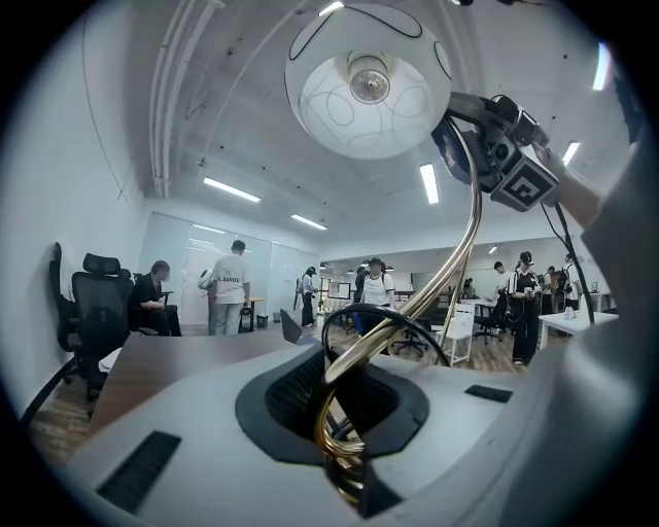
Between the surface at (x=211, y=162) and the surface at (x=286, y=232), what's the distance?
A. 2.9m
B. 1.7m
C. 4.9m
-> A
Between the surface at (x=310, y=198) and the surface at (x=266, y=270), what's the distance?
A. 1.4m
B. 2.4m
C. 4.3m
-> B
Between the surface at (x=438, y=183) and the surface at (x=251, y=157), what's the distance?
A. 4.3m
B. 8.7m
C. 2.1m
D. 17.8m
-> A
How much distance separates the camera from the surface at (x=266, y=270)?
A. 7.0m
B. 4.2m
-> B
